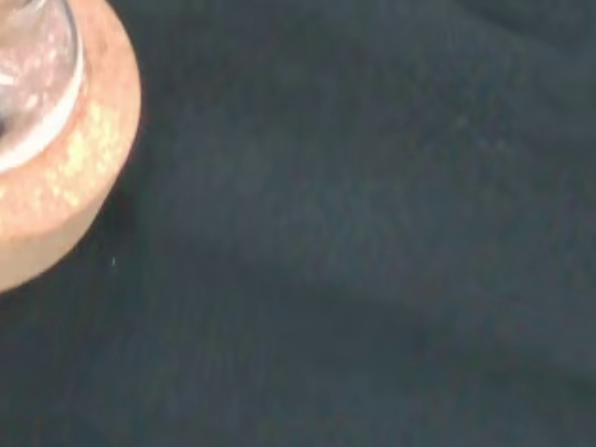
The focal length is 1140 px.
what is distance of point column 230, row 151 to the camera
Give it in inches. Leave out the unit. 11.0
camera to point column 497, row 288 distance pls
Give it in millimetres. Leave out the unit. 293
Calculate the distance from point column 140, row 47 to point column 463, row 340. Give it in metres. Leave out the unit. 0.107
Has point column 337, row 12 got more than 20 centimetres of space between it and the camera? Yes
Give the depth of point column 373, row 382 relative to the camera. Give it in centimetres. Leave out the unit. 26.8
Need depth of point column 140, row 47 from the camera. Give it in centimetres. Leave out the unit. 28.1
